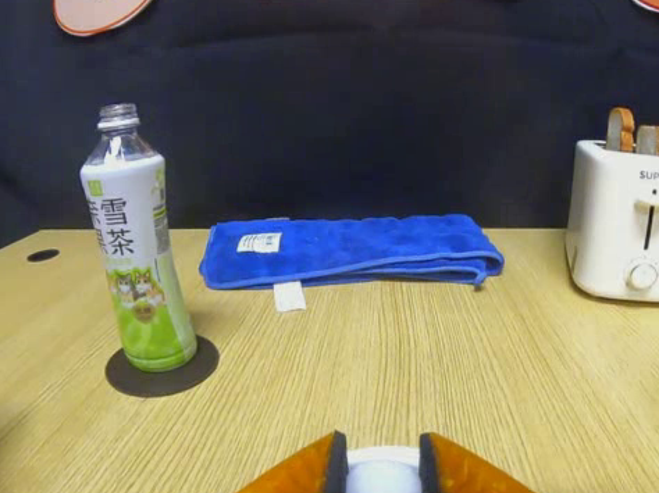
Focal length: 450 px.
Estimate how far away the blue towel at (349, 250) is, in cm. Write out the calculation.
Actual size ≈ 35.4 cm
Edges: (204, 254), (495, 248)
Size in the image = sqrt((495 - 204)^2 + (254 - 248)^2) = 291 px
Depth = focal length * actual size / size in the image = 450 * 35.4 / 291 = 54.7 cm
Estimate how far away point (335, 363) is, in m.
0.33
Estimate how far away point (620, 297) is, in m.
0.41
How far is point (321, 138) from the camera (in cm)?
60.1
